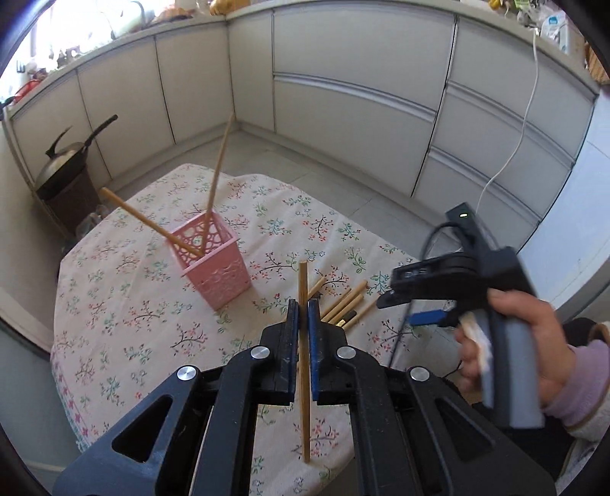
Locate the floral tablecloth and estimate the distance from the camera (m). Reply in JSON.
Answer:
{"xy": [126, 305], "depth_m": 0.291}

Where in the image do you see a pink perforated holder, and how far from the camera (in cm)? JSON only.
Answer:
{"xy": [212, 263], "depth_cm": 24.4}

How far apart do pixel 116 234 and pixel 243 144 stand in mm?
987

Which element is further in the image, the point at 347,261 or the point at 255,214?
the point at 255,214

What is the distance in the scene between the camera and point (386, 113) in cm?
63.2

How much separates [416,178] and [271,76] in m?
0.777

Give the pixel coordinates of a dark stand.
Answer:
(75, 200)

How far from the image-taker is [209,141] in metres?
1.231

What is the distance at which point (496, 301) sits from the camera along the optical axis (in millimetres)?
131

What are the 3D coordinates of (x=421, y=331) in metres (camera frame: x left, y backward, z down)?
(-0.161, -0.285, 0.114)

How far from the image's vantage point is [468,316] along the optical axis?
0.523 ft

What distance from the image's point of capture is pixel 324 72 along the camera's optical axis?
68.0cm

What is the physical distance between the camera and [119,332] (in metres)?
0.261

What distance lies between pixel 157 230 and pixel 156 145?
1103mm

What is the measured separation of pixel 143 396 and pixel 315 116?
3.306 ft

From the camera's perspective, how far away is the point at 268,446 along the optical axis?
192 mm

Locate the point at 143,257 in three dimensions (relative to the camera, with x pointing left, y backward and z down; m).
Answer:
(0.288, -0.347, 0.014)

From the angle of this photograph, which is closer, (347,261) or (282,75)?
(347,261)

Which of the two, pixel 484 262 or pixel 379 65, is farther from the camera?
pixel 379 65

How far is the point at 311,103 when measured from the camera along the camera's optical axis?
32.18 inches

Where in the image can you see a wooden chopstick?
[304,355]
